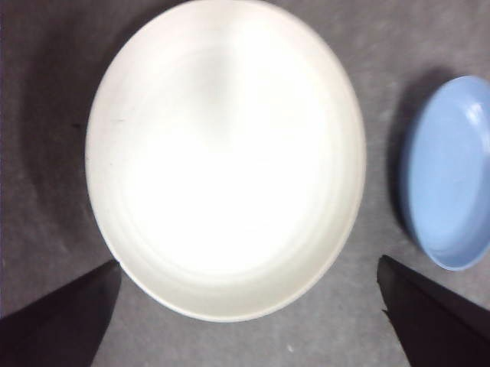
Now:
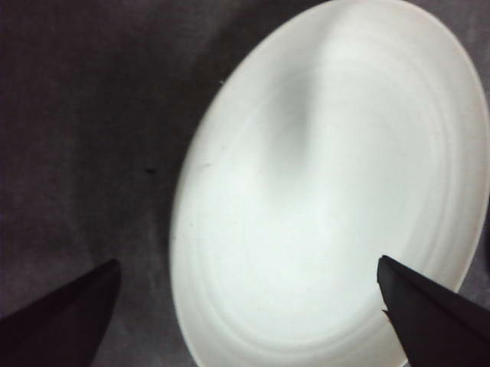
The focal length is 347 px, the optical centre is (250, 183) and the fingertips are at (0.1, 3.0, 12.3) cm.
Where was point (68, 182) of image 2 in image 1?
[14, 131]
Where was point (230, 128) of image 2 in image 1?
[136, 93]
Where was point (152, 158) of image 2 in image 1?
[78, 116]
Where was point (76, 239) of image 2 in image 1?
[22, 173]
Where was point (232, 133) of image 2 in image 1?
[140, 98]
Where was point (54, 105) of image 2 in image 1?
[3, 77]
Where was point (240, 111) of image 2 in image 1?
[144, 80]
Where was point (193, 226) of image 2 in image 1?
[113, 166]
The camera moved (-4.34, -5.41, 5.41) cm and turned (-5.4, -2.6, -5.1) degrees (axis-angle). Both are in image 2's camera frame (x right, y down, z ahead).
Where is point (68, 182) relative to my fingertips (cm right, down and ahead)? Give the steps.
In image 1: (14, 131)
Lens distortion: small
Without the rotation = (14, 131) rotated by (5.4, 2.6, 5.1) degrees = (39, 79)
Disparity in y = 79 − 182 = -103 px
Pixels from centre = 79 − 183 = -104 px
Depth = (focal length × move down − pixels from centre × move ahead) / disparity = (347 × (-5.41) − (-104) × 5.41) / (-103) = (-1877.27 − (-562.64)) / (-103) = -1314.63 / (-103) = 12.8 cm
Right of the camera = (x − centre x) × depth / focal length = (68 − 250) × 12.8 / 347 = -6.7 cm
Down from the camera = (y − centre y) × depth / focal length = (182 − 183) × 12.8 / 347 = 0.0 cm
From the fingertips = (right, down, depth) − fingertips = (-6.7, 0.0, 12.8) − (0.1, 3.0, 12.3) = (-6.8, -3.0, 0.5) cm
Between the fingers? no
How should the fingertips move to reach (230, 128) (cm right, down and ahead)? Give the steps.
In image 1: (136, 93)
Lens distortion: small
Without the rotation = (136, 93) rotated by (5.4, 2.6, 5.1) degrees = (160, 49)
Disparity in y = 49 − 128 = -79 px
Pixels from centre = 49 − 183 = -134 px
Depth = (focal length × move down − pixels from centre × move ahead) / disparity = (347 × (-5.41) − (-134) × 5.41) / (-79) = (-1877.27 − (-724.94)) / (-79) = -1152.33 / (-79) = 14.6 cm
Right of the camera = (x − centre x) × depth / focal length = (230 − 250) × 14.6 / 347 = -0.8 cm
Down from the camera = (y − centre y) × depth / focal length = (128 − 183) × 14.6 / 347 = -2.3 cm
From the fingertips = (right, down, depth) − fingertips = (-0.8, -2.3, 14.6) − (0.1, 3.0, 12.3) = (-0.9, -5.3, 2.3) cm
Between the fingers? no
